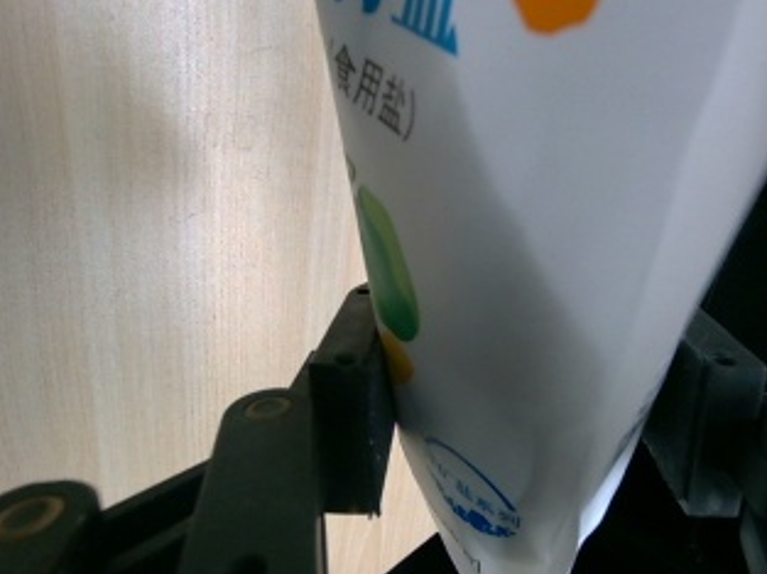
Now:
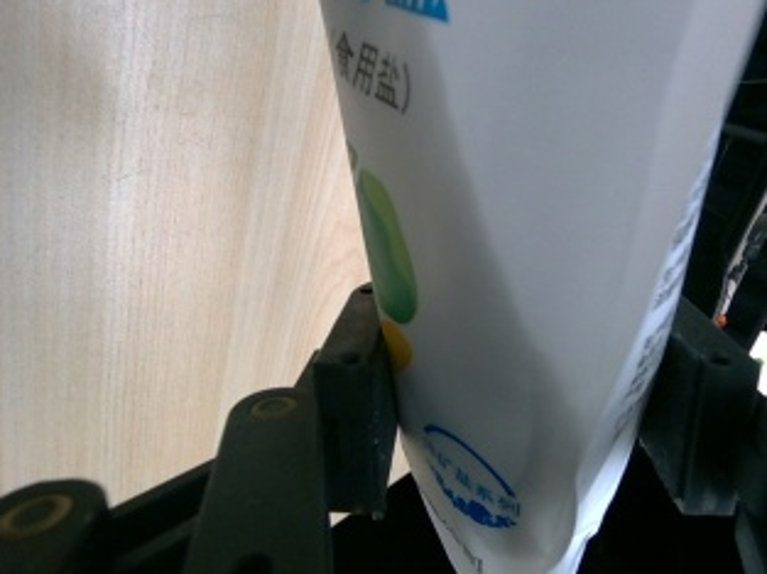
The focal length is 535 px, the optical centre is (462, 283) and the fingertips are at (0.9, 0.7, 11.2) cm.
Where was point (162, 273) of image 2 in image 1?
[234, 306]
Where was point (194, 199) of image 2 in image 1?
[258, 231]
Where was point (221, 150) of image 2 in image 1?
[279, 180]
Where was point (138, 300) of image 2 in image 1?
[213, 335]
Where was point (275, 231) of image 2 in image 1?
[338, 255]
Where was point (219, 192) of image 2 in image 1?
[280, 221]
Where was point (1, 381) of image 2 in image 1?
[95, 421]
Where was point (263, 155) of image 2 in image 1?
[320, 180]
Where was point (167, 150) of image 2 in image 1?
[228, 186]
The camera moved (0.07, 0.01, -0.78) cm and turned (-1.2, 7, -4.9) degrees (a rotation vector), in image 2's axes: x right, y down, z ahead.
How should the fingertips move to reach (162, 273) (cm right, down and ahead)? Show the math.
Same point in image 1: (234, 306)
Lens distortion: small
Without the rotation = (234, 306) rotated by (1.2, -7, 4.9) degrees = (152, 272)
Shift in x = 152 - 162 = -10 px
Pixels from centre = 152 - 462 = -310 px
Depth = (focal length · move right - pixels from centre · move ahead) / shift = (535 · 0.07 - (-310) · (-0.78)) / (-10) = (37.45 - 241.8) / (-10) = -204.35 / (-10) = 20.4 cm
Right of the camera = (x - centre x) · depth / focal length = (162 - 462) · 20.4 / 535 = -11.4 cm
Down from the camera = (y - centre y) · depth / focal length = (273 - 283) · 20.4 / 535 = -0.4 cm
From the fingertips = (right, down, depth) - fingertips = (-11.4, -0.4, 20.4) - (0.9, 0.7, 11.2) = (-12.3, -1.1, 9.2) cm
If I closed now, would that point be between the fingertips? no
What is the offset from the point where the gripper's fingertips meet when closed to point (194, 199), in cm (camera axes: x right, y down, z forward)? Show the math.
Same point in image 1: (258, 231)
Lens distortion: small
Without the rotation = (258, 231) rotated by (1.2, -7, 4.9) degrees = (185, 195)
Shift in x = 185 - 194 = -9 px, too small to triangulate
Depth ≈ 19.3 cm
Right of the camera = (x - centre x) · depth / focal length = (194 - 462) · 19.3 / 535 = -9.7 cm
Down from the camera = (y - centre y) · depth / focal length = (199 - 283) · 19.3 / 535 = -3.0 cm
From the fingertips = (right, down, depth) - fingertips = (-9.7, -3.0, 19.3) - (0.9, 0.7, 11.2) = (-10.6, -3.7, 8.1) cm
If I closed now, would that point be between the fingertips? no
